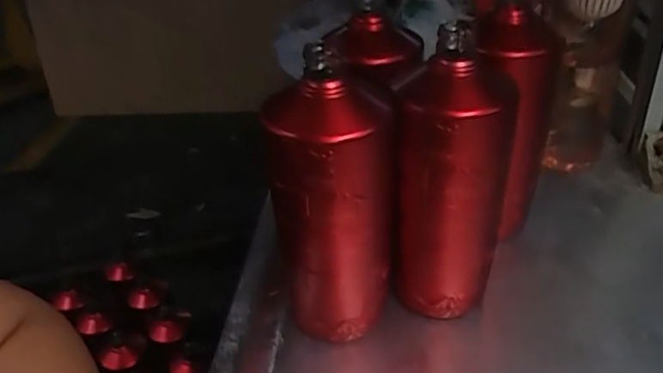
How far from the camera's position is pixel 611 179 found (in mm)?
588

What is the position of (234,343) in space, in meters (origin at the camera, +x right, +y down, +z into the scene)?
(-0.072, 0.117, 0.412)

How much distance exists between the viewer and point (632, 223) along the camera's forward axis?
0.54 meters

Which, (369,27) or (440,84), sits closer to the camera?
(440,84)

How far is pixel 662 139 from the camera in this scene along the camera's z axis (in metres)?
0.58

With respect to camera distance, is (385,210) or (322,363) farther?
(322,363)

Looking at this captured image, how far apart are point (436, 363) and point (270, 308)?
0.14 metres

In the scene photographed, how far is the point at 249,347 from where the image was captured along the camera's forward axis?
409mm

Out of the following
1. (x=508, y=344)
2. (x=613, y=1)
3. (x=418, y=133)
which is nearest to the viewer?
(x=418, y=133)

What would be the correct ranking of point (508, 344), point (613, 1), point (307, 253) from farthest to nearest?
point (613, 1)
point (508, 344)
point (307, 253)

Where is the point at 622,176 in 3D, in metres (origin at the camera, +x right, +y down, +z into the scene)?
(0.306, -0.010, 0.585)

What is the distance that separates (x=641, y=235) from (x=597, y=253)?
0.05 meters

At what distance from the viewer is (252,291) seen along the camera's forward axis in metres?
0.46

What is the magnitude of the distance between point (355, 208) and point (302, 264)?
0.07 m

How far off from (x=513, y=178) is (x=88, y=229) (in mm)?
1504

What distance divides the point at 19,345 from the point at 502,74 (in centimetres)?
35.5

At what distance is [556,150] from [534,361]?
33.2cm

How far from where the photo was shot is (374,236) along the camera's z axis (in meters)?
0.36

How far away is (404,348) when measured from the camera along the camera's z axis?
407mm

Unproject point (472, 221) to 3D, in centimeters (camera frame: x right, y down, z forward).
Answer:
(9.5, 2.3, 37.3)

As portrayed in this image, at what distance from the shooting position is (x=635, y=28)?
0.53 meters

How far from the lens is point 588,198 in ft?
1.90

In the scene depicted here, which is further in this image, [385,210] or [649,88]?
[649,88]
